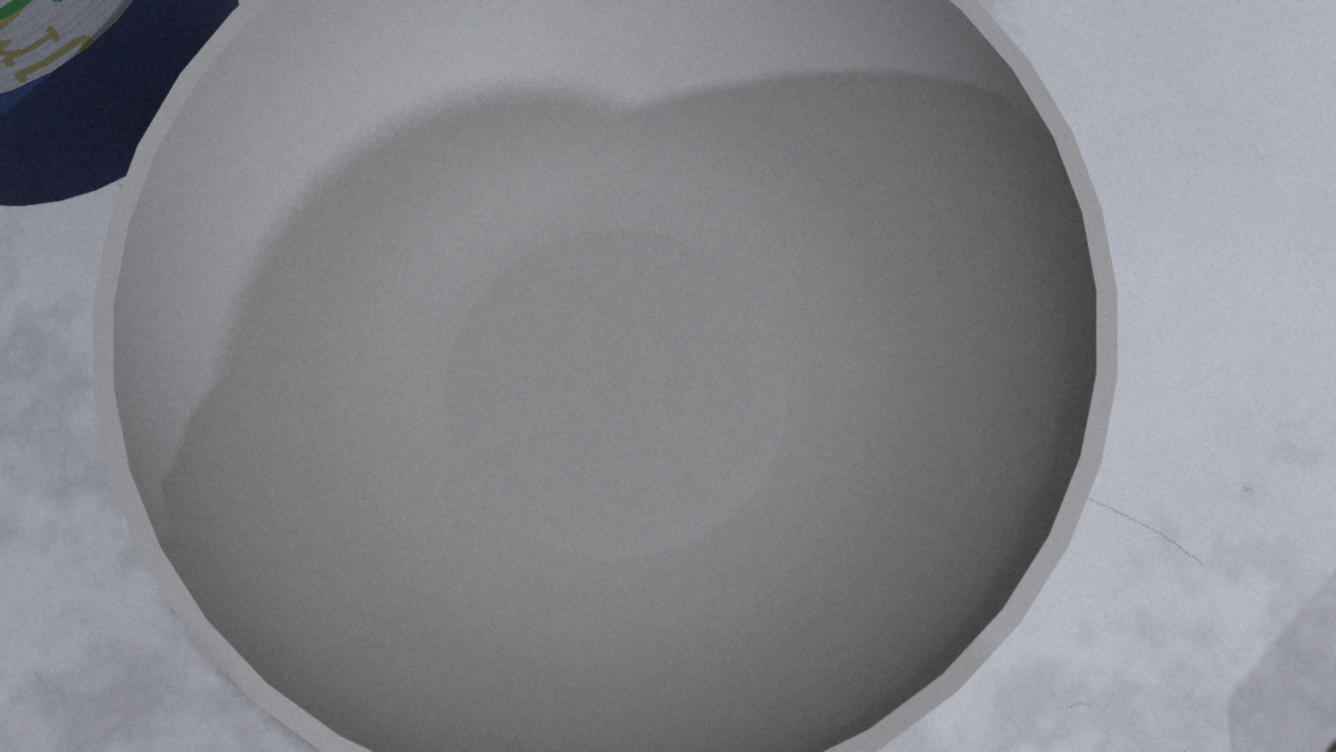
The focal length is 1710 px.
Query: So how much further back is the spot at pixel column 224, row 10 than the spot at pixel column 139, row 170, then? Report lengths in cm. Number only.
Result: 5.4
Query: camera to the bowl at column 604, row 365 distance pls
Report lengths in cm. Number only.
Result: 29.2
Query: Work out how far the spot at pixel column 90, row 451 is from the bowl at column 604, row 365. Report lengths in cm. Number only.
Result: 8.9
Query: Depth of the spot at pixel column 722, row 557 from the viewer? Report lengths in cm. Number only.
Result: 28.2
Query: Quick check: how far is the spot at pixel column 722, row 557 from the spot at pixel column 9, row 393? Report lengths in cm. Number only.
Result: 12.7
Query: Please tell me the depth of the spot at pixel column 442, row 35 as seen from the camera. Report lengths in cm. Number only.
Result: 28.7
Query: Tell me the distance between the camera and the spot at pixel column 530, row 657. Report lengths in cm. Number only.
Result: 27.2
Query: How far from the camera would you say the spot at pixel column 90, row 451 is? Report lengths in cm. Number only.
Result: 29.3
